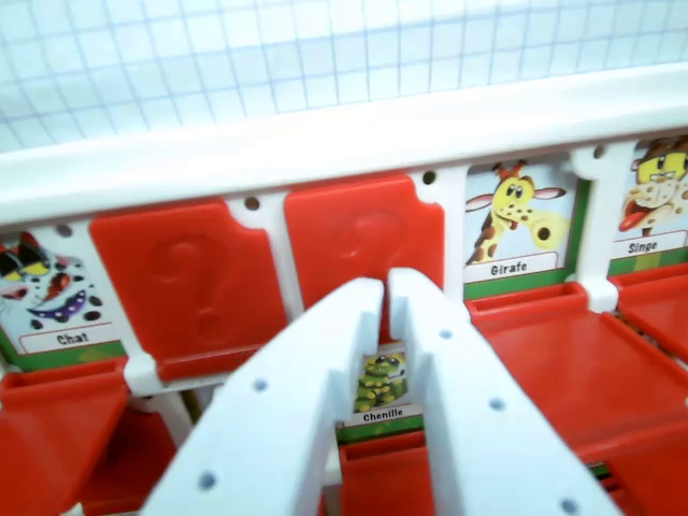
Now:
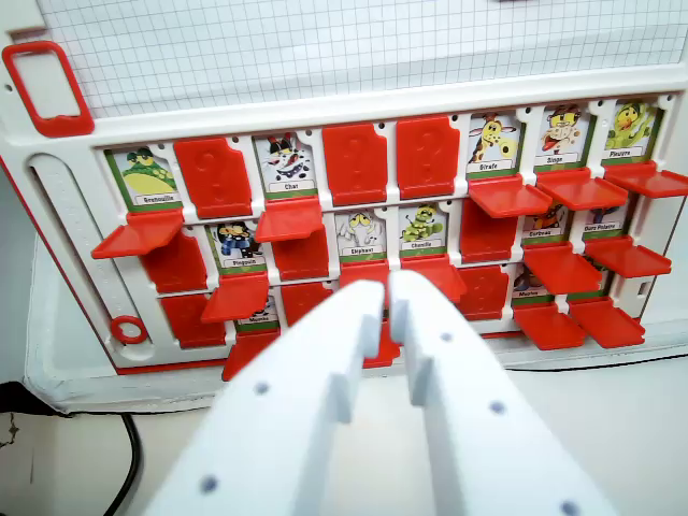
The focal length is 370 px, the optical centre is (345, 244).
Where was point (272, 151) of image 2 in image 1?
[3, 270]
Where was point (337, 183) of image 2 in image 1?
[158, 339]
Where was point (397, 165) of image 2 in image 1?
[301, 288]
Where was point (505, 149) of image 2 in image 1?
[544, 234]
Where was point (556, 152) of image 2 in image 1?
[646, 231]
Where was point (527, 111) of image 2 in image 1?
[596, 153]
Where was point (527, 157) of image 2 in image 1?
[595, 246]
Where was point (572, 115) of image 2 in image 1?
[681, 158]
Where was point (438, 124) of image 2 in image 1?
[389, 195]
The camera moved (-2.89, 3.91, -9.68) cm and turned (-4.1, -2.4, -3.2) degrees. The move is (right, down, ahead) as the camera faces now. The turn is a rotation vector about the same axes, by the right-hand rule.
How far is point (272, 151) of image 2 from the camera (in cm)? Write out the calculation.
Match in image 1: (3, 270)
Lens distortion: small
With the camera's turn undone = (3, 270) rotated by (4.1, 2.4, 3.2) degrees = (31, 225)
Shift in x = 31 - 272 = -241 px
Pixels from centre = 31 - 345 = -314 px
Depth = (focal length × move right - pixels from centre × move ahead) / shift = (370 × (-2.89) - (-314) × (-9.68)) / (-241) = (-1069.3 - 3039.52) / (-241) = -4108.82 / (-241) = 17.0 cm
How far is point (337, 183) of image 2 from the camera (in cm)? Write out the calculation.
Match in image 1: (158, 339)
Lens distortion: small
With the camera's turn undone = (158, 339) rotated by (4.1, 2.4, 3.2) degrees = (176, 300)
Shift in x = 176 - 337 = -161 px
Pixels from centre = 176 - 345 = -169 px
Depth = (focal length × move right - pixels from centre × move ahead) / shift = (370 × (-2.89) - (-169) × (-9.68)) / (-161) = (-1069.3 - 1635.92) / (-161) = -2705.22 / (-161) = 16.8 cm
